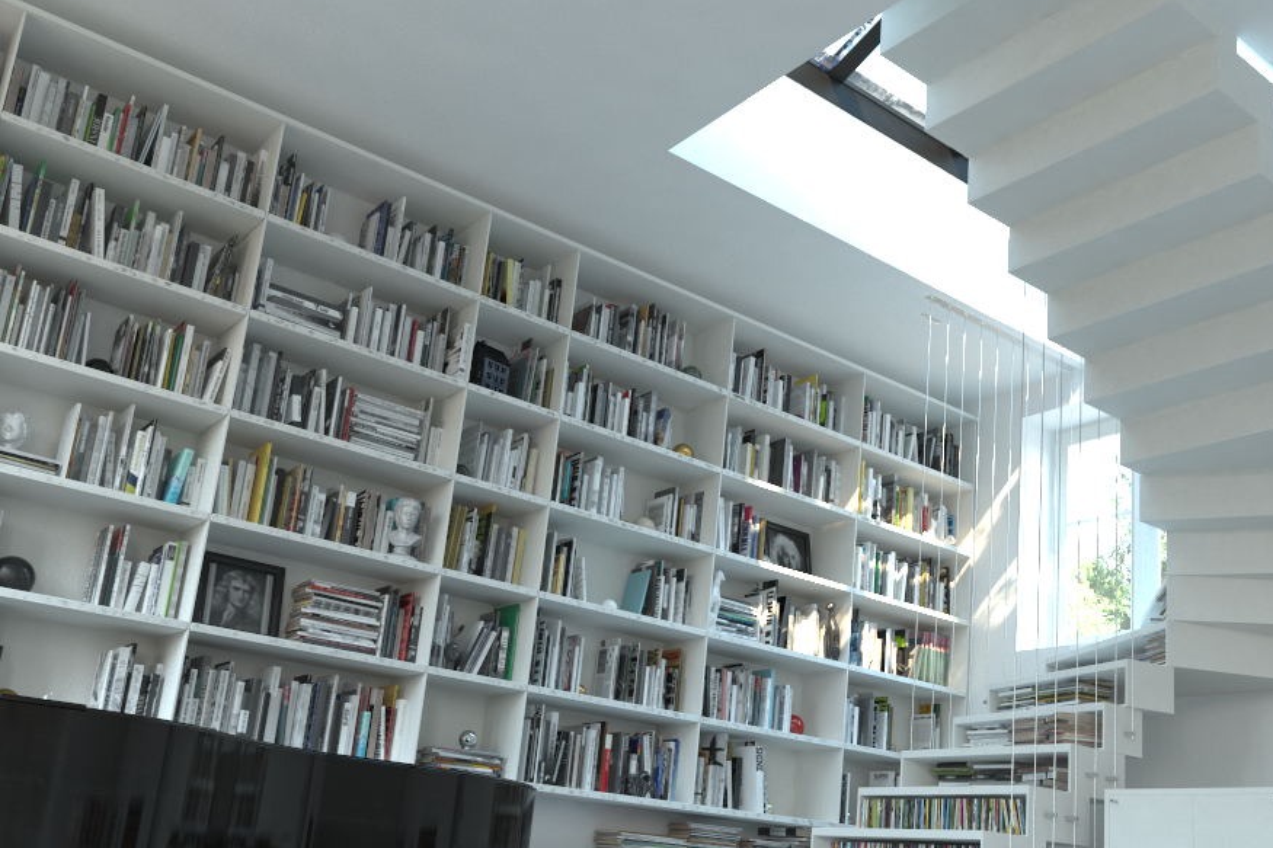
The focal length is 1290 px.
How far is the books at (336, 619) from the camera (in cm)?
468.0
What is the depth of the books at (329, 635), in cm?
466.5
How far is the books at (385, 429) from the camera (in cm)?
490.1
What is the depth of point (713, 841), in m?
5.61
